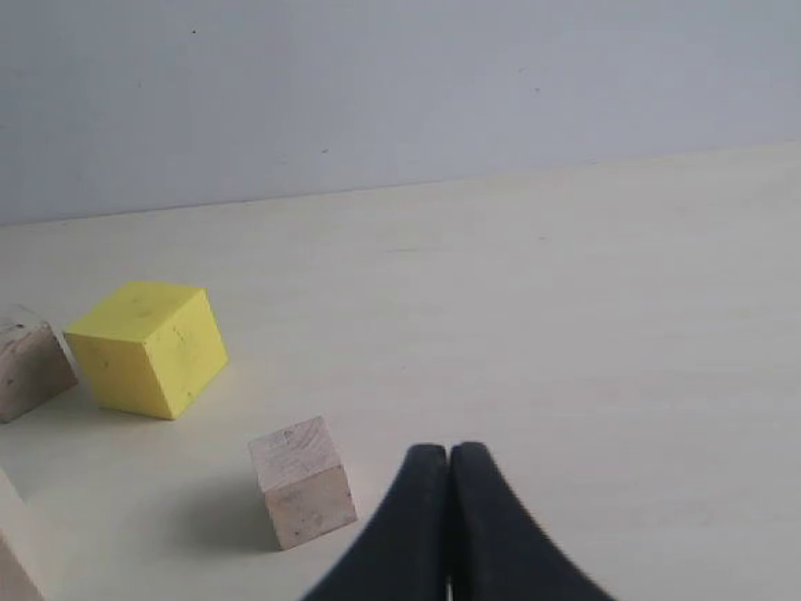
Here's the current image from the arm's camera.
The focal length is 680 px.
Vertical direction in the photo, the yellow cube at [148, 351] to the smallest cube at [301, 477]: down.
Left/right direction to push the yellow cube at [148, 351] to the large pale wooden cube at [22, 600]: left.
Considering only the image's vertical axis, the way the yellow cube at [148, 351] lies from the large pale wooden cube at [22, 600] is up.
